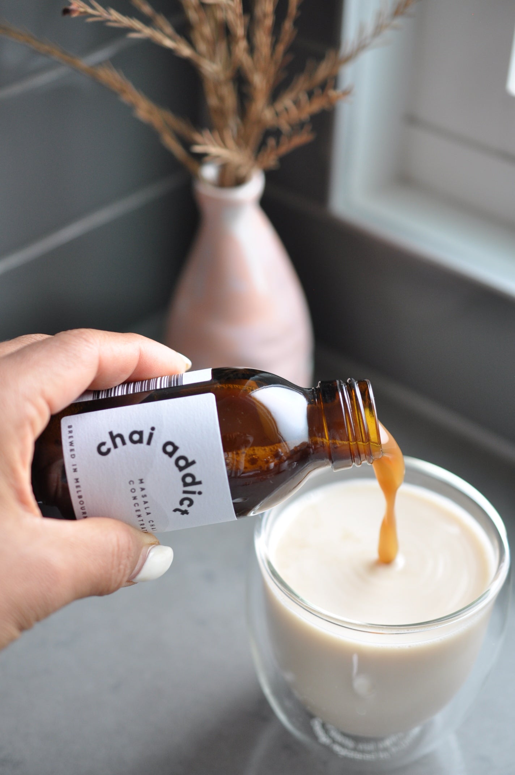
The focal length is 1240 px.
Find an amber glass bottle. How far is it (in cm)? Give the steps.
Location: (197, 445)
Edge pixels: (33, 470), (374, 421)
Size in the image = √((374 - 33)² + (470 - 421)²) = 345 px
True size ≈ 11.7 cm
Depth = focal length × true size / size in the image = 1240 × 11.7 / 345 = 42.1 cm
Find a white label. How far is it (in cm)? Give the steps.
Location: (149, 464)
Edge pixels: (63, 453), (225, 472)
Size in the image = √((225 - 63)² + (472 - 453)²) = 163 px
True size ≈ 5.4 cm
Depth = focal length × true size / size in the image = 1240 × 5.4 / 163 = 41.1 cm
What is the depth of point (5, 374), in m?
0.416
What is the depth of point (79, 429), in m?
0.415
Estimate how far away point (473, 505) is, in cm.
50.2
